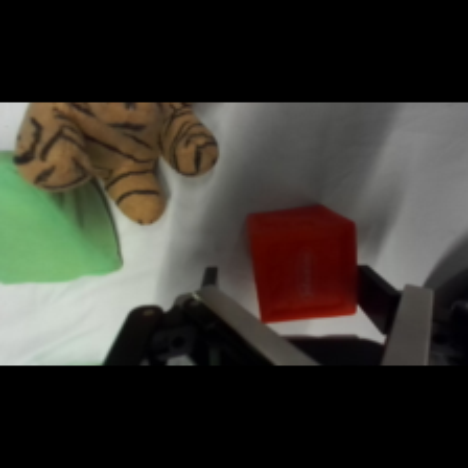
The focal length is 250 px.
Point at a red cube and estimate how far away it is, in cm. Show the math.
Location: (303, 260)
Edge pixels: (255, 269), (355, 257)
Apparent span = sqrt((355 - 255)^2 + (269 - 257)^2) = 101 px
True span ≈ 5.5 cm
Depth = focal length * true span / apparent span = 250 * 5.5 / 101 = 13.6 cm
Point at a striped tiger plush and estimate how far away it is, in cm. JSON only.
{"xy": [61, 147], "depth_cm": 10.3}
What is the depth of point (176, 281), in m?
0.197
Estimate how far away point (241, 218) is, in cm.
18.5
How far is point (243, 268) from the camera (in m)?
0.194
